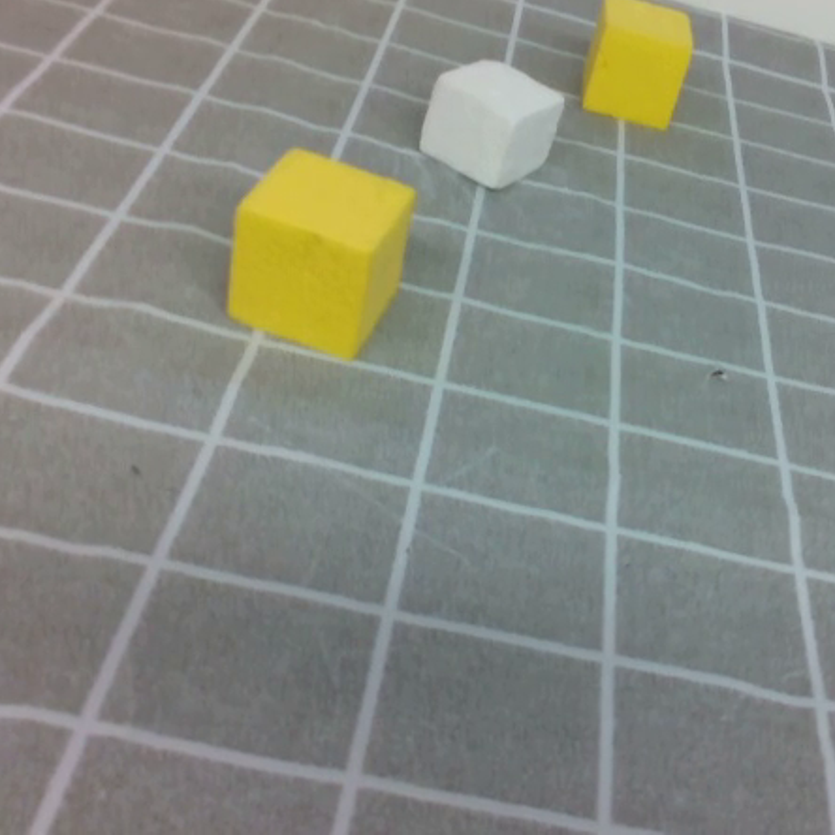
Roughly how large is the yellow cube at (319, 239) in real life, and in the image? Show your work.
Real span ≈ 4.8 cm
Opposite edges: (286, 337), (345, 165)
Span in the image = √((345 − 286)² + (337 − 165)²) = 182 px
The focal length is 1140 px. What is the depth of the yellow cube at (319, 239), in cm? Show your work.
Distance = focal length × real span ÷ span in the image = 1140 × 4.8 ÷ 182 = 30.1 cm
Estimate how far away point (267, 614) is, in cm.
23.3
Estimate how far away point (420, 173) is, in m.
0.378
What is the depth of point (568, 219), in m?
0.381
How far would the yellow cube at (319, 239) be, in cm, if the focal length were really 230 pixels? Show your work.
Distance = focal length × real span ÷ span in the image = 230 × 4.8 ÷ 182 = 6.1 cm
